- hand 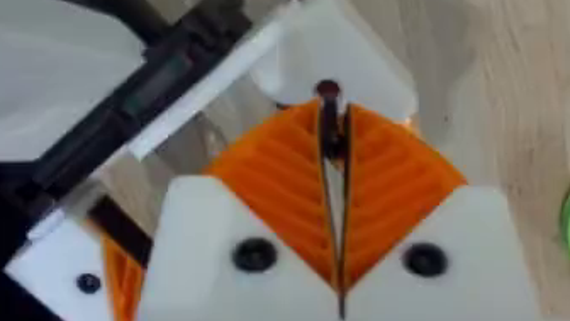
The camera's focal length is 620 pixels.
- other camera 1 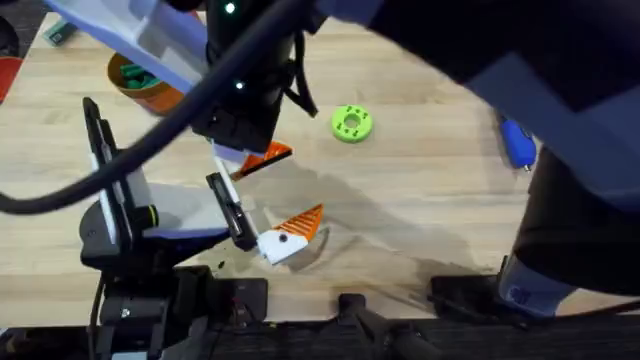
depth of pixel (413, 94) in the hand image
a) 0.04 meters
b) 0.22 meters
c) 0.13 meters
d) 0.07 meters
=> b
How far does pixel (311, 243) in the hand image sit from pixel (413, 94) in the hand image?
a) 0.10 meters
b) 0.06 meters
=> a
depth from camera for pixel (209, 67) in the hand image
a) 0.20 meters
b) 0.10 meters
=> a
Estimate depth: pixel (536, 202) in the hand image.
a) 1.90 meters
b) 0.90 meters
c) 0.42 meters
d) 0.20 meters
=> c
